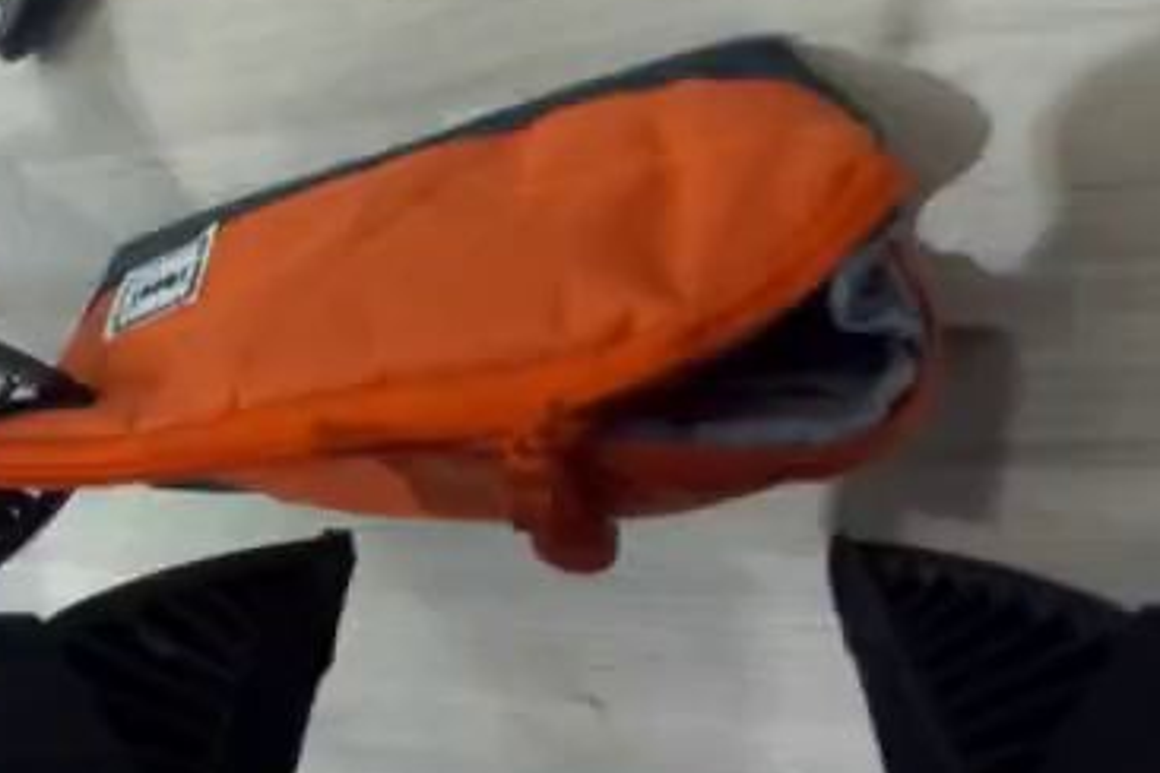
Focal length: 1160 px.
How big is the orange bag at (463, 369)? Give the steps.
Physical span ≈ 15.2 cm
Edges: (131, 481), (892, 227)
Span in pixels = √((892 − 131)² + (481 − 227)²) = 802 px
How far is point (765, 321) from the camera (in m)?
0.189
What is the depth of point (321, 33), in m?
0.287
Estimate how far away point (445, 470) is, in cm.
21.4
